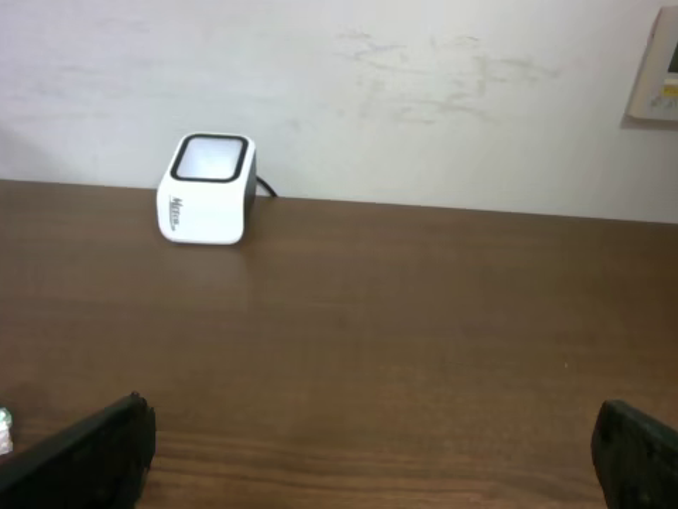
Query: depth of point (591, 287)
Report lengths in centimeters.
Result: 46.0 centimeters.
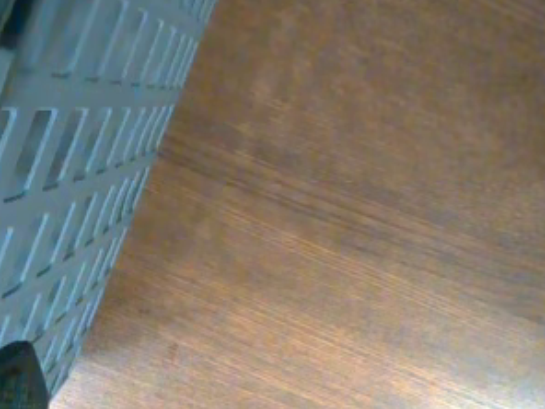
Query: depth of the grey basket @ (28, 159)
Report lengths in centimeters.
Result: 16.9 centimeters.
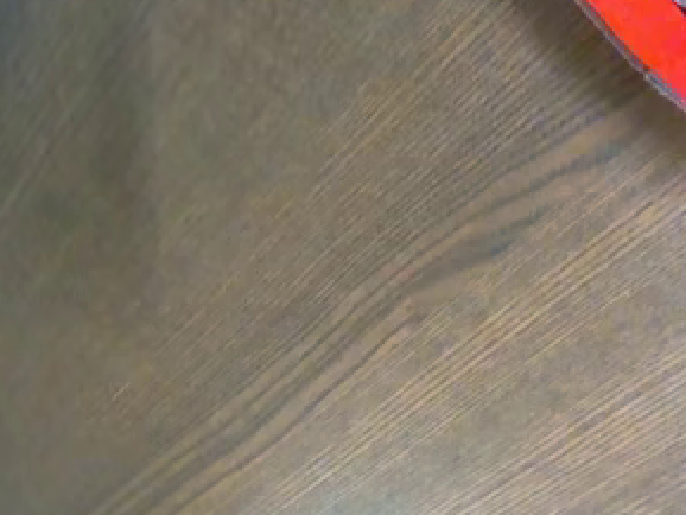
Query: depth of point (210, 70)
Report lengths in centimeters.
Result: 32.9 centimeters.
